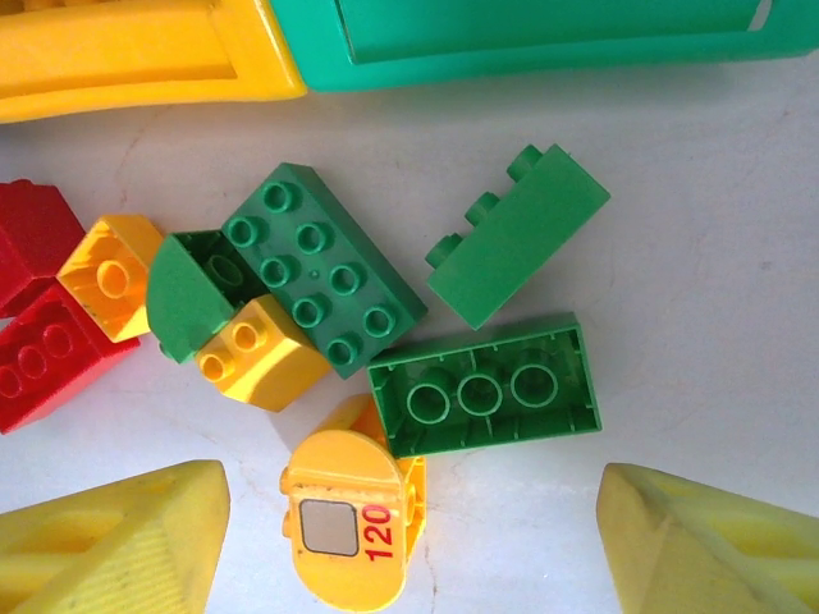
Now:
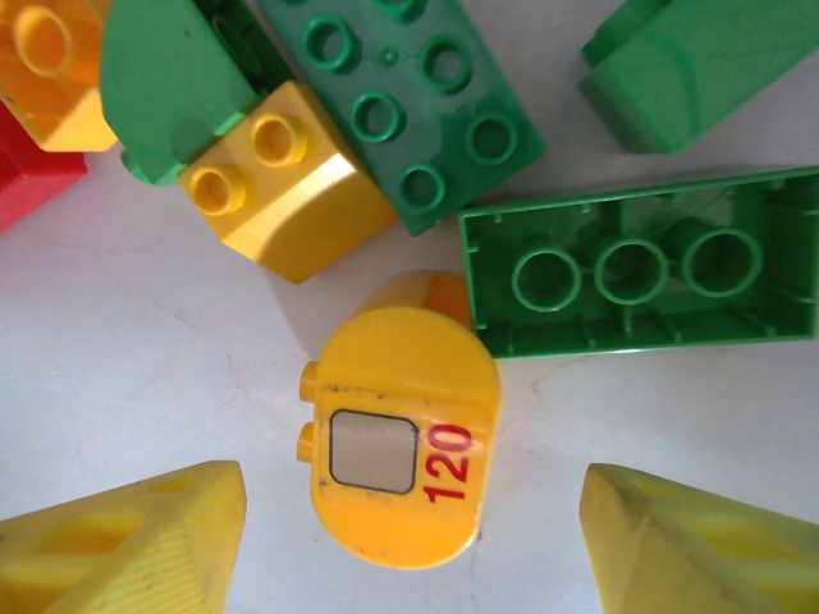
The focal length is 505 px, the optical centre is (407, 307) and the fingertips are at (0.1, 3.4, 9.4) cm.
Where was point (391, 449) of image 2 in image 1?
[340, 525]
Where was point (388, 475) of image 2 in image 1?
[341, 543]
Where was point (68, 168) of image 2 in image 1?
[128, 346]
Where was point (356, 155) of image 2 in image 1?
[301, 334]
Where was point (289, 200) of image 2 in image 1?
[260, 367]
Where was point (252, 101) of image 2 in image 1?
[232, 313]
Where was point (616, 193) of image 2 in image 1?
[460, 347]
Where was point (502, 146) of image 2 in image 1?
[385, 325]
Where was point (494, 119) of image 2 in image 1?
[377, 310]
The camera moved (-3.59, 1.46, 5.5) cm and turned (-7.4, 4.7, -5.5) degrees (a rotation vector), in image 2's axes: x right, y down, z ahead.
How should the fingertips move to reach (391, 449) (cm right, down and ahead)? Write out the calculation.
Same point in image 1: (340, 525)
Lens distortion: small
With the camera's turn undone = (340, 525) rotated by (7.4, -4.7, 5.5) degrees = (284, 445)
Shift in x = 284 - 391 = -107 px
Pixels from centre = 284 - 407 = -123 px
Depth = (focal length * move right - pixels from centre * move ahead) / shift = (505 * (-3.59) - (-123) * 5.5) / (-107) = (-1812.95 - (-676.5)) / (-107) = -1136.45 / (-107) = 10.6 cm
Right of the camera = (x - centre x) * depth / focal length = (391 - 407) * 10.6 / 505 = -0.3 cm
Down from the camera = (y - centre y) * depth / focal length = (449 - 307) * 10.6 / 505 = 3.0 cm
From the fingertips = (right, down, depth) - fingertips = (-0.3, 3.0, 10.6) - (0.1, 3.4, 9.4) = (-0.4, -0.4, 1.2) cm
Is that point where the fingertips would close? maybe
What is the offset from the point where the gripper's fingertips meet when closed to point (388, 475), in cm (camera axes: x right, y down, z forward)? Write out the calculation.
Same point in image 1: (341, 543)
Lens distortion: small
With the camera's turn undone = (341, 543) rotated by (7.4, -4.7, 5.5) degrees = (284, 462)
Shift in x = 284 - 388 = -104 px
Pixels from centre = 284 - 407 = -123 px
Depth = (focal length * move right - pixels from centre * move ahead) / shift = (505 * (-3.59) - (-123) * 5.5) / (-104) = (-1812.95 - (-676.5)) / (-104) = -1136.45 / (-104) = 10.9 cm
Right of the camera = (x - centre x) * depth / focal length = (388 - 407) * 10.9 / 505 = -0.4 cm
Down from the camera = (y - centre y) * depth / focal length = (475 - 307) * 10.9 / 505 = 3.6 cm
From the fingertips = (right, down, depth) - fingertips = (-0.4, 3.6, 10.9) - (0.1, 3.4, 9.4) = (-0.5, 0.2, 1.5) cm
Is that point where the fingertips would close? maybe
